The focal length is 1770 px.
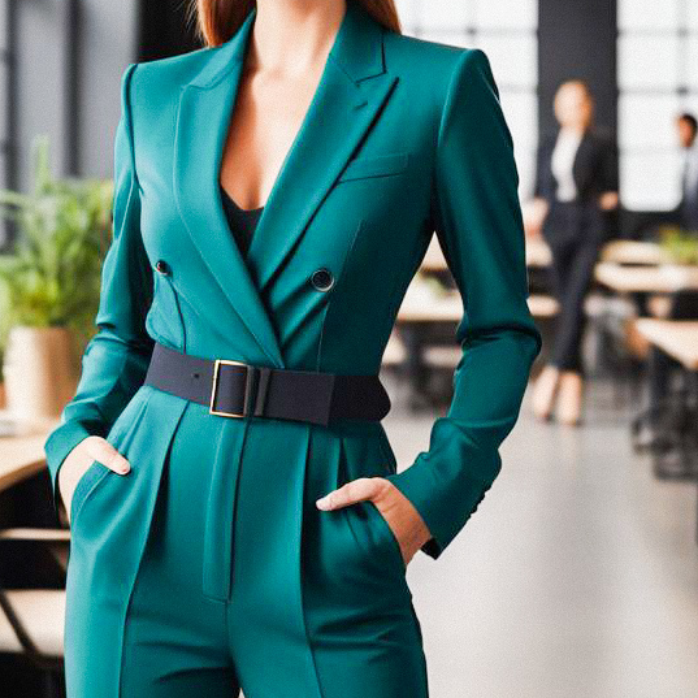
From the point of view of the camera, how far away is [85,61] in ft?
35.9

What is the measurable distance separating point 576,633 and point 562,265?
593 cm

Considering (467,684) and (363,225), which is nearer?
(363,225)

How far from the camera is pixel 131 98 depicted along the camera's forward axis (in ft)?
6.43

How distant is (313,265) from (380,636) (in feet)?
1.24

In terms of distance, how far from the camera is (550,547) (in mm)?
7354

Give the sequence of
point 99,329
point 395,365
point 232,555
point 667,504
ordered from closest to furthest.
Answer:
point 232,555
point 99,329
point 667,504
point 395,365

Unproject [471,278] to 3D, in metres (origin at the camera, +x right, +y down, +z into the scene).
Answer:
(0.13, -0.07, 1.88)

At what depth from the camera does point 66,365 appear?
5204 mm

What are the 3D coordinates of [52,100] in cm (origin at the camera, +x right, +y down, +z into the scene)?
(-164, -137, 970)

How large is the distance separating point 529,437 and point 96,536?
9089 millimetres

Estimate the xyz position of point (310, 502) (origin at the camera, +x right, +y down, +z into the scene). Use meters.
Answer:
(-0.04, 0.15, 1.77)

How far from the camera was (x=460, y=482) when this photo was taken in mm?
1838

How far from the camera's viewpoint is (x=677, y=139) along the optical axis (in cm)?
1685

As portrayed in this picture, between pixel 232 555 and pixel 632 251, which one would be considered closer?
pixel 232 555

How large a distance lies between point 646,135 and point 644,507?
9051mm

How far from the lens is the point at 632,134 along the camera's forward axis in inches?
664

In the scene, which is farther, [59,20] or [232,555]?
[59,20]

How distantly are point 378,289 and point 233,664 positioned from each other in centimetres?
41

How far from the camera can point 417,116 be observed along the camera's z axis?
5.98 feet

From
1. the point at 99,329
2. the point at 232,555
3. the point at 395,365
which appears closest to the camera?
the point at 232,555

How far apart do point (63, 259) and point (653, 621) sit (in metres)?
2.38

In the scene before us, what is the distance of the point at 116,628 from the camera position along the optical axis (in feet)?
5.85
